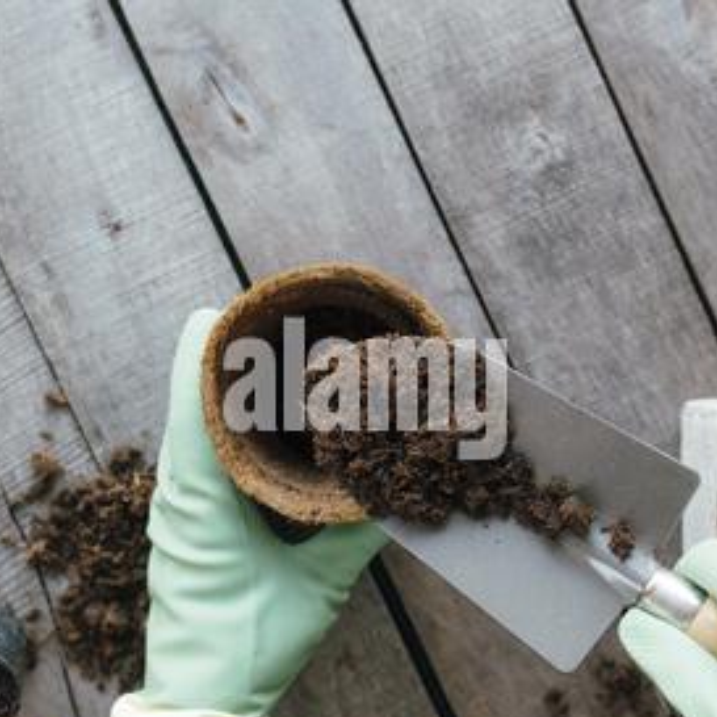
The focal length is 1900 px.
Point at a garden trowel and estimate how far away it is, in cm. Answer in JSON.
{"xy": [573, 563], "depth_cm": 72.9}
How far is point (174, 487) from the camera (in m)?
0.788
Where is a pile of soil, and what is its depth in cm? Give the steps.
Pixel: (442, 474)
Endpoints: (308, 384), (634, 542)
Size in the image = √((634 − 308)² + (542 − 384)²) = 362 px
True size ≈ 13.8 cm
Depth = focal length × true size ÷ size in the image = 1900 × 13.8 ÷ 362 = 72.4 cm
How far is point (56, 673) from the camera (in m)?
0.843
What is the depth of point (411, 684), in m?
0.844
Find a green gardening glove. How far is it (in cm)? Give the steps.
Pixel: (232, 573)
Endpoints: (190, 321), (258, 715)
Size in the image = √((258 − 190)² + (715 − 321)²) = 400 px
True size ≈ 16.7 cm
Depth = focal length × true size ÷ size in the image = 1900 × 16.7 ÷ 400 = 79.3 cm
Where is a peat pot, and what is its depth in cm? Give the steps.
Pixel: (321, 319)
Endpoints: (256, 500), (345, 263)
Size in the image = √((345 − 256)² + (500 − 263)²) = 253 px
True size ≈ 9.8 cm
Depth = focal length × true size ÷ size in the image = 1900 × 9.8 ÷ 253 = 73.6 cm
